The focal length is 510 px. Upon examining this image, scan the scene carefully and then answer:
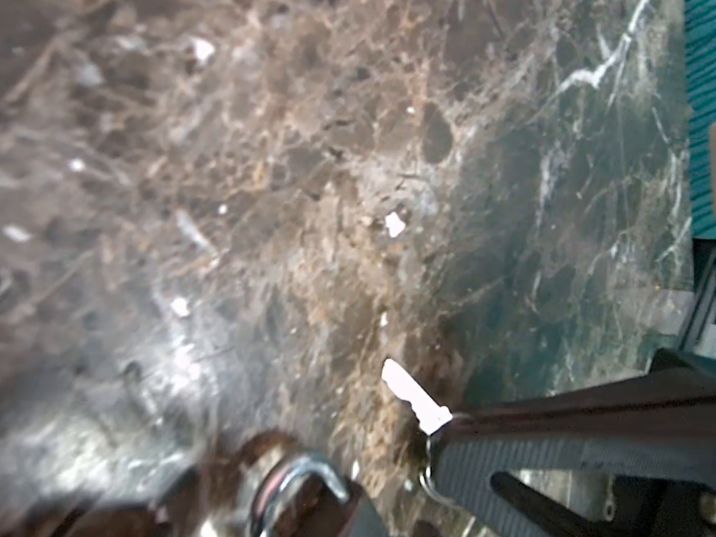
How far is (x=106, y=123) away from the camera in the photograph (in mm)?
80

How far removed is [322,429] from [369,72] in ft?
0.27

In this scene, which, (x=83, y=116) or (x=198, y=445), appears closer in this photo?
(x=83, y=116)

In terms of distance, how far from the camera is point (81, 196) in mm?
78

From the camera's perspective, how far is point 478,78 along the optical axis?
6.65 inches

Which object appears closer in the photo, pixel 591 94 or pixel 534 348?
pixel 534 348

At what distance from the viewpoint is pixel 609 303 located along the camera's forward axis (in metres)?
0.29

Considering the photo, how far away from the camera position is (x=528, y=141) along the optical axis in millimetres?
199

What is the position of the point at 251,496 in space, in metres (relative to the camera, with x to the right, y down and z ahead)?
(-0.024, 0.046, 0.111)

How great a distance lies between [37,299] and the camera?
0.243ft

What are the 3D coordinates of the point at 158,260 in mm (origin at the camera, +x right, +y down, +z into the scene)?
(-36, -1, 89)

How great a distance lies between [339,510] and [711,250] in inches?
18.83

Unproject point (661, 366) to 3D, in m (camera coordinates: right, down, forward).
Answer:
(0.097, 0.030, 0.183)

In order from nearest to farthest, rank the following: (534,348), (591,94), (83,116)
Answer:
(83,116)
(534,348)
(591,94)

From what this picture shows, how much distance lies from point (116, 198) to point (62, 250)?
12mm

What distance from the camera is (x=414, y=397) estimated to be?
154mm

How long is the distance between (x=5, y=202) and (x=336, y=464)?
0.10 metres

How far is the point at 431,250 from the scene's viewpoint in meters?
0.16

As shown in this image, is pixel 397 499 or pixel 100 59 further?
pixel 397 499

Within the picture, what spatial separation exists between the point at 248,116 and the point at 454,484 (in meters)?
0.11

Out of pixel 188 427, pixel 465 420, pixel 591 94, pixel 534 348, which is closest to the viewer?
pixel 188 427

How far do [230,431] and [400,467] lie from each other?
0.07m

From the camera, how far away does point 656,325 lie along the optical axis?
362 mm
